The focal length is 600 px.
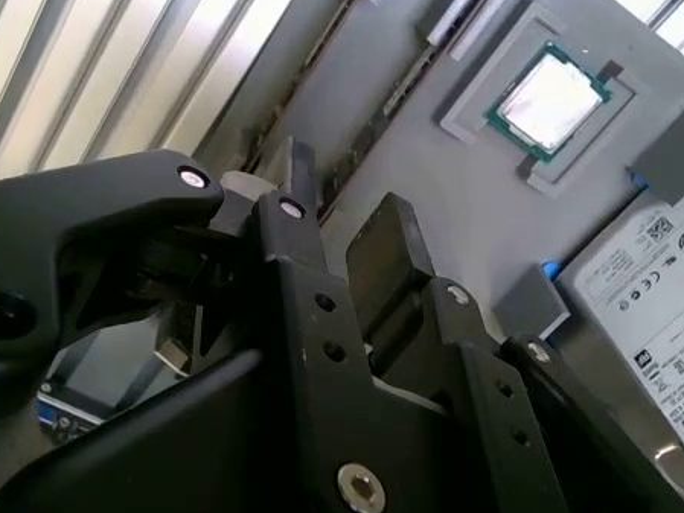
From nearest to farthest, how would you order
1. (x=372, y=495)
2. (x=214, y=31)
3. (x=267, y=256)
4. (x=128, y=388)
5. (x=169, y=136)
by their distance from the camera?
(x=372, y=495) → (x=267, y=256) → (x=214, y=31) → (x=169, y=136) → (x=128, y=388)

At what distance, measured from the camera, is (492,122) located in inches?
9.54

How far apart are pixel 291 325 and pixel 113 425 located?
1.02 inches

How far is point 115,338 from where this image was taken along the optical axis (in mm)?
315

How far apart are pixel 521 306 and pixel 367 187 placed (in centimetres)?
9.2

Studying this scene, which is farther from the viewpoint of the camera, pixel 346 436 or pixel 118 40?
pixel 118 40

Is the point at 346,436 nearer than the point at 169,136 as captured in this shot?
Yes

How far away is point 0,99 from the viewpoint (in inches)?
9.55

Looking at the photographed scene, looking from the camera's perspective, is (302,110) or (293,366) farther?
(302,110)

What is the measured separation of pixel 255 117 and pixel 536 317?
5.99 inches

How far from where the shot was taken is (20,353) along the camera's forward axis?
6.0 centimetres

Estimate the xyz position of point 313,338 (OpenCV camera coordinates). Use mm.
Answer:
(-4, 11, 81)

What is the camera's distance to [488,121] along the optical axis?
0.244 meters

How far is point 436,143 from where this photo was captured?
25.7 cm

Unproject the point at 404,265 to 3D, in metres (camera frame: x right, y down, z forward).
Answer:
(0.013, 0.002, 0.131)

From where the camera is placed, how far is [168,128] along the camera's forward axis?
254 mm

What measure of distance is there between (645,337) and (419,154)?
0.373 ft

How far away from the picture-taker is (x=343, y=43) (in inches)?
9.12

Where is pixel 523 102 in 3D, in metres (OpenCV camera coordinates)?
(0.072, -0.061, 0.237)

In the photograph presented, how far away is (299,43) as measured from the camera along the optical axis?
0.766 feet

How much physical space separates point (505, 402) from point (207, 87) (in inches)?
7.67

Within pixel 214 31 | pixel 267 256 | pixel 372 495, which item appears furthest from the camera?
pixel 214 31

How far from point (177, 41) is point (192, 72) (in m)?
0.013
